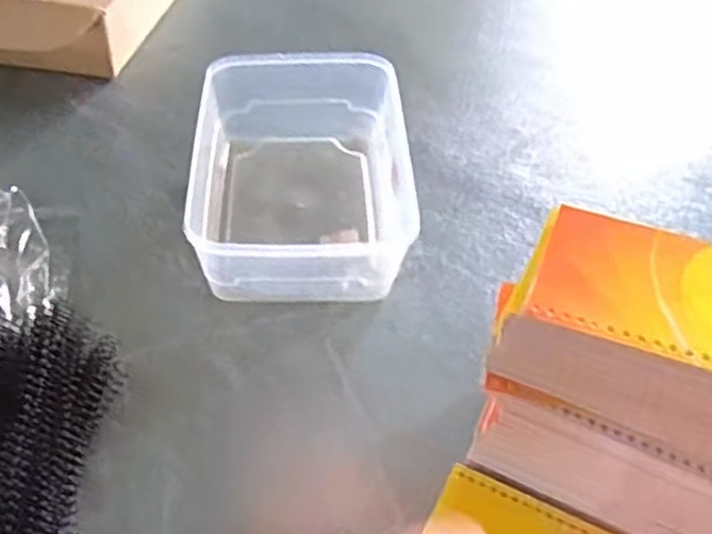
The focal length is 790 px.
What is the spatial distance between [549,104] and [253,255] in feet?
1.234

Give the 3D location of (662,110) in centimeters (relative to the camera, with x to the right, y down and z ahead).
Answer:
(28.3, -14.8, 78.7)

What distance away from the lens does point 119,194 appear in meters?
0.642

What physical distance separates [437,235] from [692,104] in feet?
1.079

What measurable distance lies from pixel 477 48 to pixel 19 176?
495mm

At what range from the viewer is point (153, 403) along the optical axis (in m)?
0.495

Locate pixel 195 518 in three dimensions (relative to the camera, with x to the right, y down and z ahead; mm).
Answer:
(-93, 145, 449)

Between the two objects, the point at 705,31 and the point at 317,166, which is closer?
the point at 317,166

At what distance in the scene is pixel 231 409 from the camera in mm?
500

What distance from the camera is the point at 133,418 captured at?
48.9 centimetres

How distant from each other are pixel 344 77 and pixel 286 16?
0.744 feet

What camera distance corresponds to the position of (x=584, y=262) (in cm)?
39.6

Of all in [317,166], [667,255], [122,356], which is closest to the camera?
[667,255]

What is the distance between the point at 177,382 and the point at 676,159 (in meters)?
0.475

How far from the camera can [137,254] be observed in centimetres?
59.6

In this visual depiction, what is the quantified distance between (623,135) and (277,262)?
368mm

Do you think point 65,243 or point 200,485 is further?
point 65,243

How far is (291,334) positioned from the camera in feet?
1.823

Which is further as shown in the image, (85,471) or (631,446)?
(85,471)

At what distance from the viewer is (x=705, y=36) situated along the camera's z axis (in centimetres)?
90.8

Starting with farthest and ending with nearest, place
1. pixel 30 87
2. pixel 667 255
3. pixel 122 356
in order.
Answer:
pixel 30 87 > pixel 122 356 > pixel 667 255

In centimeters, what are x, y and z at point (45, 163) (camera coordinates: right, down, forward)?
(-27.4, -9.1, 66.6)

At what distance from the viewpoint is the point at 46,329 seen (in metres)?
0.483
